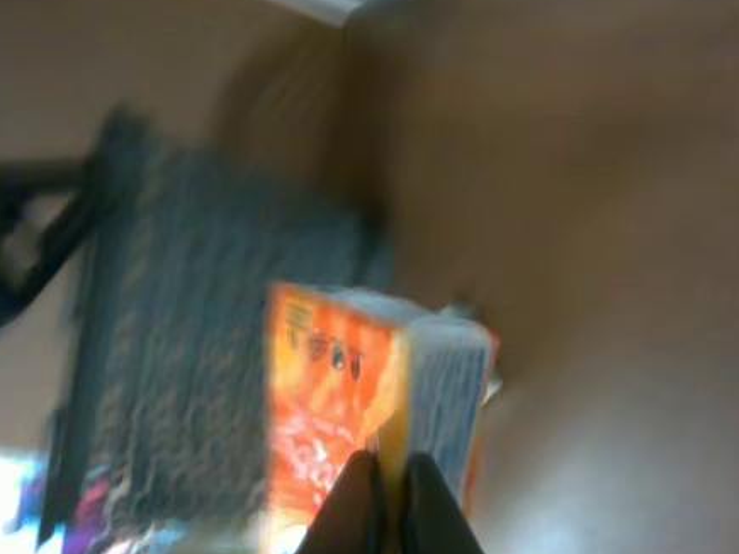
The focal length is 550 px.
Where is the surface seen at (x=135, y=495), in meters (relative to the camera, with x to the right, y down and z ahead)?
(-0.223, 0.208, 0.530)

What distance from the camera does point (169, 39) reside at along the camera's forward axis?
2.526 feet

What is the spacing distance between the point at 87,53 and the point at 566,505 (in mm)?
777

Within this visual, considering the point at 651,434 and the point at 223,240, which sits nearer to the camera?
the point at 651,434

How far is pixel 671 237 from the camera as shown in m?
0.267

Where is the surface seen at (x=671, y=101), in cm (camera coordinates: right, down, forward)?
(15.8, -9.2, 28.0)

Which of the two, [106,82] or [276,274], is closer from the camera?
[276,274]

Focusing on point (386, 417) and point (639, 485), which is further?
point (639, 485)

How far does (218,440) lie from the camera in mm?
550

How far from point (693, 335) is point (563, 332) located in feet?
0.273

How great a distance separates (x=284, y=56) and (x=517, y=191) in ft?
1.857

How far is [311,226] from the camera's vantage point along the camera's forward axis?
54.1cm

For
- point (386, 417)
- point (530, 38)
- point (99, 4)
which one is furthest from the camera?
point (99, 4)

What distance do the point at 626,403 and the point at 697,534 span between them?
6.5cm

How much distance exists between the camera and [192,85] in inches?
31.17

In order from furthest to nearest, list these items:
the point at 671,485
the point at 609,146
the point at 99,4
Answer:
the point at 99,4, the point at 609,146, the point at 671,485

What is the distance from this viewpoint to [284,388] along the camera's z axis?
0.107 m

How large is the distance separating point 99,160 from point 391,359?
1.497 feet

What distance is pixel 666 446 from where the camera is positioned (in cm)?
24.9

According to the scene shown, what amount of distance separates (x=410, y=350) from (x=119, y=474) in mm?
522

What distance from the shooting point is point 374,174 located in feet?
2.097

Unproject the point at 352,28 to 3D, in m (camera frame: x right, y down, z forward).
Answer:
(-0.024, -0.372, 0.823)

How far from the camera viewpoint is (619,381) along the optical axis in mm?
280
